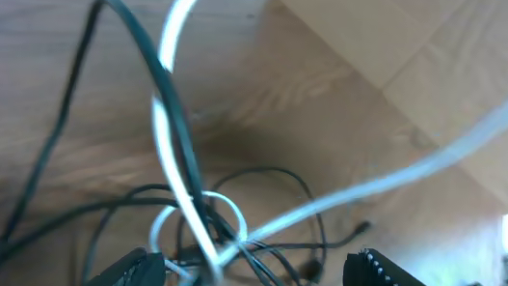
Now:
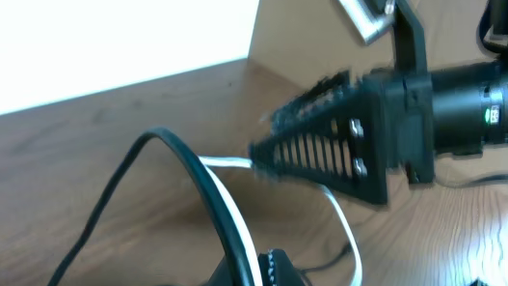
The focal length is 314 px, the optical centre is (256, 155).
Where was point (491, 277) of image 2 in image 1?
[486, 283]
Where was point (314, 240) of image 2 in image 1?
[328, 212]
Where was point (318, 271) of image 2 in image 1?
[332, 248]
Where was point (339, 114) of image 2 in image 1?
moved
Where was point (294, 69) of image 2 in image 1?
[321, 18]
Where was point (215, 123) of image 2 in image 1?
[231, 56]
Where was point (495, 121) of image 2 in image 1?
out of view
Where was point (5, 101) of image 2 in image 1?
out of view
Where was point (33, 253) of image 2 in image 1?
out of view
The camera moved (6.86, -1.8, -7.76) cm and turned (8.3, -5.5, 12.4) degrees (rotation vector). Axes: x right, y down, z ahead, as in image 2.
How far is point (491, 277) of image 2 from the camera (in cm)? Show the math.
In image 1: (486, 283)
Lens distortion: small
Without the rotation = (486, 283) rotated by (-8.3, 5.5, -12.4) degrees = (585, 288)
Disparity in x = 585 - 491 = 94 px
Pixels from centre = 585 - 256 = 329 px
Depth = (focal length * move right - pixels from centre * move ahead) / disparity = (314 * 6.86 - 329 * (-7.76)) / 94 = (2154.04 - (-2553.04)) / 94 = 4707.08 / 94 = 50.1 cm
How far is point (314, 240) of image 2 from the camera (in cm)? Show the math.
In image 1: (328, 212)
Lens distortion: small
Without the rotation = (328, 212) rotated by (-8.3, 5.5, -12.4) degrees = (380, 241)
Disparity in x = 380 - 314 = 66 px
Pixels from centre = 380 - 256 = 124 px
Depth = (focal length * move right - pixels from centre * move ahead) / disparity = (314 * 6.86 - 124 * (-7.76)) / 66 = (2154.04 - (-962.24)) / 66 = 3116.28 / 66 = 47.2 cm
